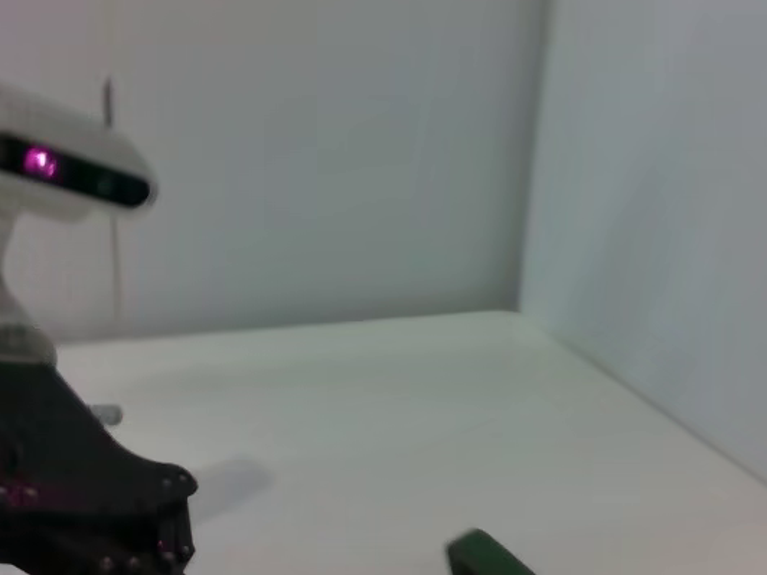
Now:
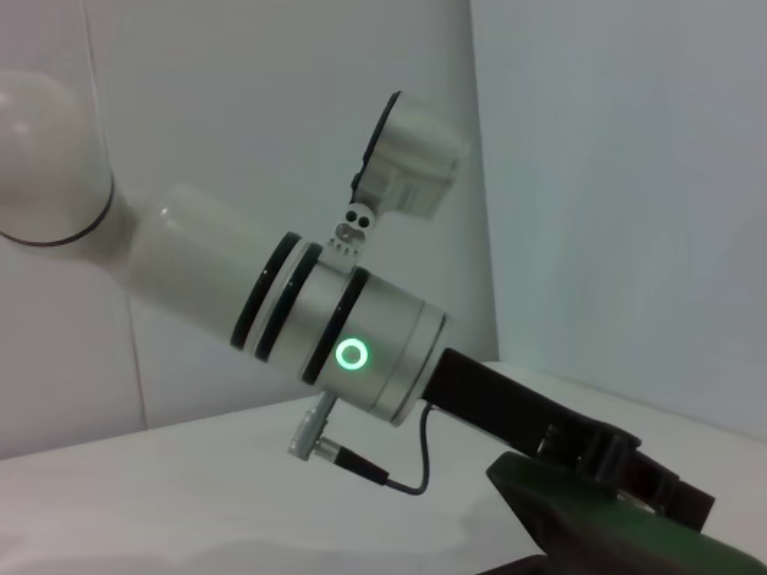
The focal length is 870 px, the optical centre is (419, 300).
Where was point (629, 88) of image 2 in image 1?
[739, 57]
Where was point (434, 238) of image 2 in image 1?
[477, 168]
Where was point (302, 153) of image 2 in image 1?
[338, 51]
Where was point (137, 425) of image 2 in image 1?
[110, 330]
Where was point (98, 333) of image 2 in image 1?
[76, 227]
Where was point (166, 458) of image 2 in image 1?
[127, 387]
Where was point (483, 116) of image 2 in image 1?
[561, 35]
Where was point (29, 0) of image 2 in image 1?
out of view
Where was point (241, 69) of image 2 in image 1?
out of view
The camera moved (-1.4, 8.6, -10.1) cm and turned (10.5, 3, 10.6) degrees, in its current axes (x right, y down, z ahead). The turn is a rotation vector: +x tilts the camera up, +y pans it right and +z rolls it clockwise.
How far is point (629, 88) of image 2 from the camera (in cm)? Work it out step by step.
In image 1: (739, 57)
Lens distortion: small
Corrected for the turn = (739, 57) rotated by (-10.5, -3, -10.6) degrees = (644, 177)
Parallax in y = 177 − 88 = 89 px
Pixels from centre = 177 − 300 = -123 px
Depth = (focal length × move down − pixels from centre × move ahead) / parallax = (870 × 8.6 − (-123) × (-10.1)) / 89 = (7482 − 1242.3) / 89 = 6239.7 / 89 = 70.1 cm
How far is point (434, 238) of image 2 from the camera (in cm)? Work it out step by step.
In image 1: (477, 168)
Lens distortion: small
Corrected for the turn = (477, 168) rotated by (-10.5, -3, -10.6) degrees = (421, 324)
Parallax in y = 324 − 238 = 86 px
Pixels from centre = 324 − 300 = 24 px
Depth = (focal length × move down − pixels from centre × move ahead) / parallax = (870 × 8.6 − 24 × (-10.1)) / 86 = (7482 − (-242.4)) / 86 = 7724.4 / 86 = 89.8 cm
